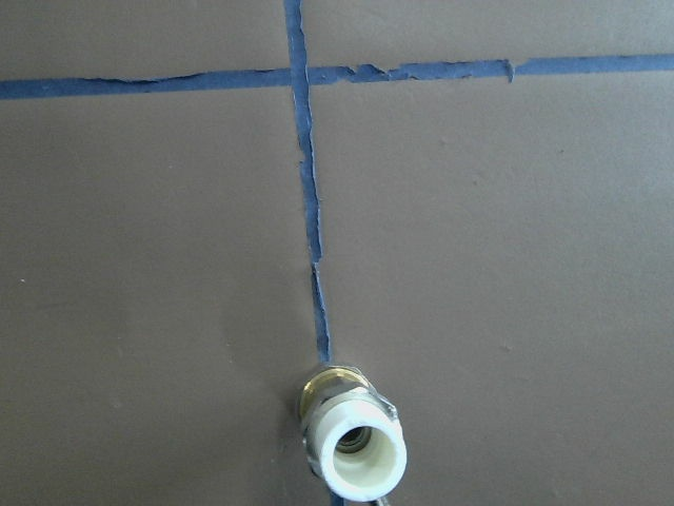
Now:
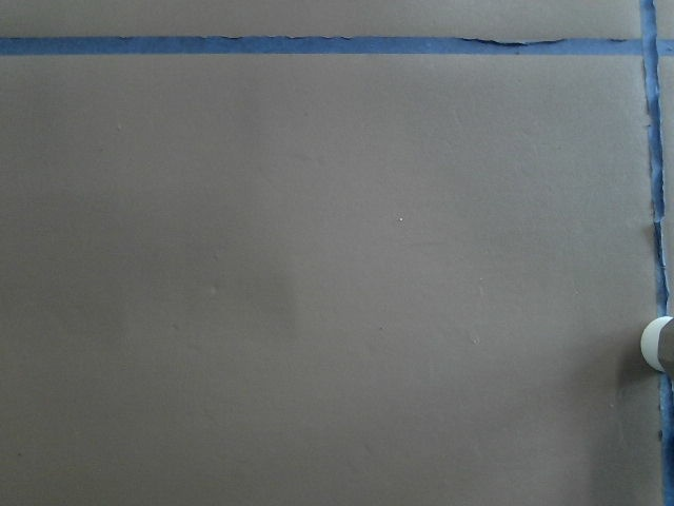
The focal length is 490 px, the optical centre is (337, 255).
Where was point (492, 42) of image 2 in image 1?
[117, 81]
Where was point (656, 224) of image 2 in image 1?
[312, 266]
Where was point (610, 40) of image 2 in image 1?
[254, 71]
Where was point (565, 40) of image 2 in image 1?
[202, 74]
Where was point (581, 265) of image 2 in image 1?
[232, 315]
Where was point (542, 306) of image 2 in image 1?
[189, 362]
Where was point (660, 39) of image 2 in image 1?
[312, 67]
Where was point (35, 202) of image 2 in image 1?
out of view
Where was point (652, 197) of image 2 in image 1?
[307, 238]
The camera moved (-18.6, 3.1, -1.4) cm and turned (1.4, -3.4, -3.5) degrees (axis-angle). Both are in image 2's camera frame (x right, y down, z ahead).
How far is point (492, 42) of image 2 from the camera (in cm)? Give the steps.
In image 1: (117, 81)
Lens distortion: small
Without the rotation = (117, 81) rotated by (-1.4, 3.4, 3.5) degrees = (163, 87)
Parallax in x = 163 - 492 = -329 px
Pixels from centre = 163 - 337 = -174 px
Depth = (focal length * move right - pixels from centre * move ahead) / parallax = (490 * (-18.6) - (-174) * (-1.4)) / (-329) = (-9114 - 243.6) / (-329) = -9357.6 / (-329) = 28.4 cm
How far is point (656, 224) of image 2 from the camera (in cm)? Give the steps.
In image 1: (312, 266)
Lens distortion: small
Without the rotation = (312, 266) rotated by (-1.4, 3.4, 3.5) degrees = (340, 277)
Parallax in x = 340 - 656 = -316 px
Pixels from centre = 340 - 337 = 3 px
Depth = (focal length * move right - pixels from centre * move ahead) / parallax = (490 * (-18.6) - 3 * (-1.4)) / (-316) = (-9114 - (-4.2)) / (-316) = -9109.8 / (-316) = 28.8 cm
